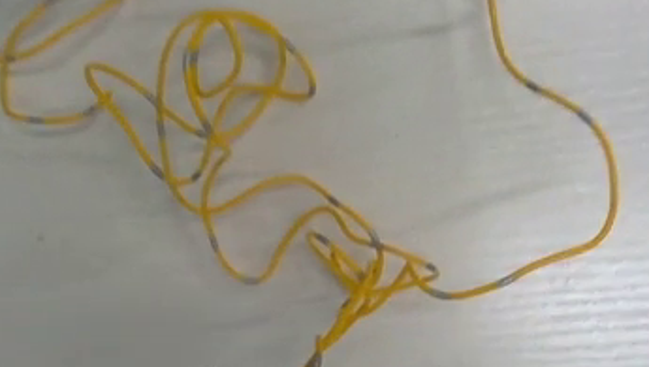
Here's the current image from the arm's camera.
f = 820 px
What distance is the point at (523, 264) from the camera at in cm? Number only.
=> 19.5
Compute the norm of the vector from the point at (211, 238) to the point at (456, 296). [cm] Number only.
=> 6.2
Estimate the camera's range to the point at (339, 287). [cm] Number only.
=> 20.0
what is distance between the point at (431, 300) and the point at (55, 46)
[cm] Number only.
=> 11.1
